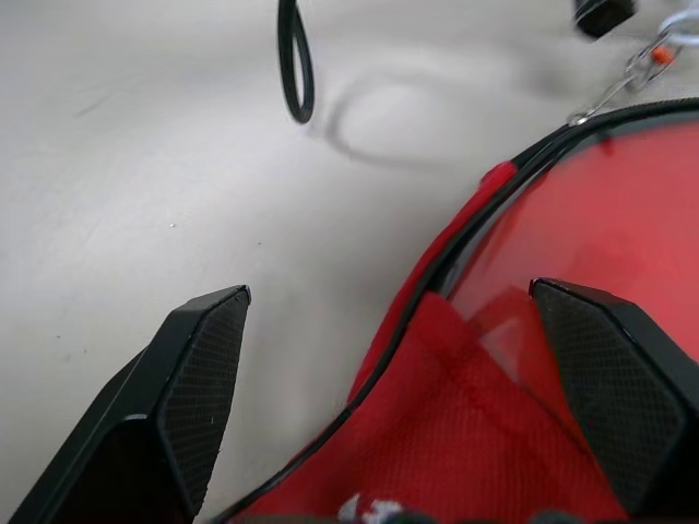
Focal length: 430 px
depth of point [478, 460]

Around 3.5 inches.

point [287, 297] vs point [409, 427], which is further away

Point [287, 297].

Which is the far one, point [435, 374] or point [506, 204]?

Point [506, 204].

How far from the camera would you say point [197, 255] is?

Around 5.5 inches.

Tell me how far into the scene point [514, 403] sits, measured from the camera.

Around 3.5 inches.

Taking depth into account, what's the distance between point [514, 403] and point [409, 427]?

Around 0.9 inches.

